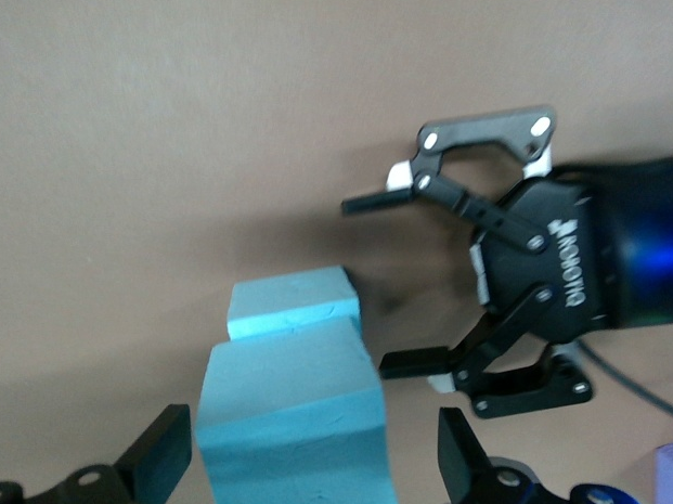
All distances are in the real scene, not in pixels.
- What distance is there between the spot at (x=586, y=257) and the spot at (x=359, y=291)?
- 13.0cm
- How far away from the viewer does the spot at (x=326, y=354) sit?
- 16.7cm
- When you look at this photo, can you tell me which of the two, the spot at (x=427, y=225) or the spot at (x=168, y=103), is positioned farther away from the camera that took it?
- The spot at (x=427, y=225)
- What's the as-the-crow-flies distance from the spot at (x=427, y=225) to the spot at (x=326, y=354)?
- 12.4cm
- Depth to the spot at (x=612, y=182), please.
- 15.8cm
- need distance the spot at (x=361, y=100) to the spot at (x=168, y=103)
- 10.3cm
